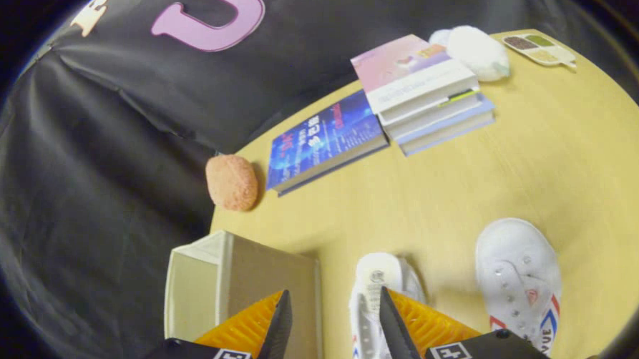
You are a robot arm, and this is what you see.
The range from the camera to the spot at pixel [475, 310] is 0.170 m.
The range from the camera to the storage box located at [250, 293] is 0.220 m.
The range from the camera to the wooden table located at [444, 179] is 0.280 m.
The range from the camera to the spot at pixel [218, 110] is 0.708 m.
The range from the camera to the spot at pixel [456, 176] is 0.270 m.
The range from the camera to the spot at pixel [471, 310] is 0.174 m.
